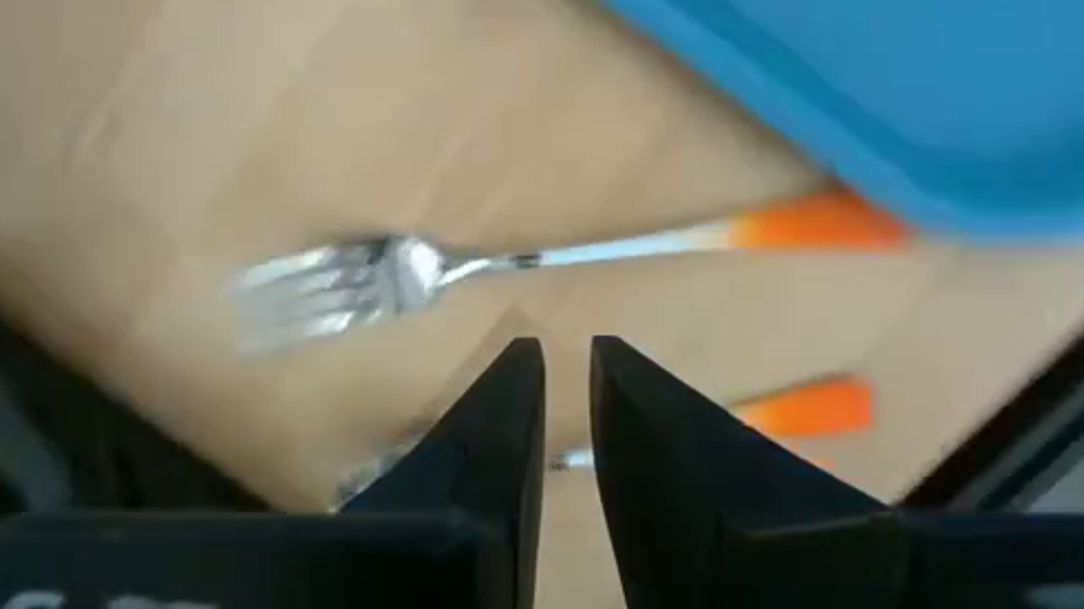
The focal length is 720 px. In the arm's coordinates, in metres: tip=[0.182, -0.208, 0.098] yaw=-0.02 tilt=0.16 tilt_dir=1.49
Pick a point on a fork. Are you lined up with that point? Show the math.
Fork: pixel (436, 261)
Going straight down, the gripper lands at: (517, 233)
Error right in the image ≈ -0.026 m
Error up in the image ≈ -0.010 m
Image right, in the arm's axes = (cos(yaw), sin(yaw)) = (cos(-0.02), sin(-0.02)) = (1.000, -0.020)
Image up, in the arm's axes = (-sin(yaw), cos(yaw)) = (0.020, 1.000)
Move = error right × image right + error up × image up = -0.026 × (1.000, -0.020) + (-0.010) × (0.020, 1.000) = (-0.026, -0.009) m
New position = tip + move = (0.182, -0.208) + (-0.026, -0.009) = (0.156, -0.217) m
Length of the move = √((-0.026)² + (-0.009)²) = 0.028 m
Lined up (within 0.02 m)? 0.028 ≥ 0.02, so no
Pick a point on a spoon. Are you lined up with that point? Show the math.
Spoon: pixel (809, 409)
Going straight down, the gripper lands at: (517, 233)
Error right in the image ≈ 0.097 m
Error up in the image ≈ -0.059 m
Image right, in the arm's axes = (cos(yaw), sin(yaw)) = (cos(-0.02), sin(-0.02)) = (1.000, -0.020)
Image up, in the arm's axes = (-sin(yaw), cos(yaw)) = (0.020, 1.000)
Move = error right × image right + error up × image up = 0.097 × (1.000, -0.020) + (-0.059) × (0.020, 1.000) = (0.096, -0.061) m
New position = tip + move = (0.182, -0.208) + (0.096, -0.061) = (0.278, -0.269) m
Length of the move = √(0.096² + (-0.061)²) = 0.114 m
Lined up (within 0.02 m)? 0.114 ≥ 0.02, so no
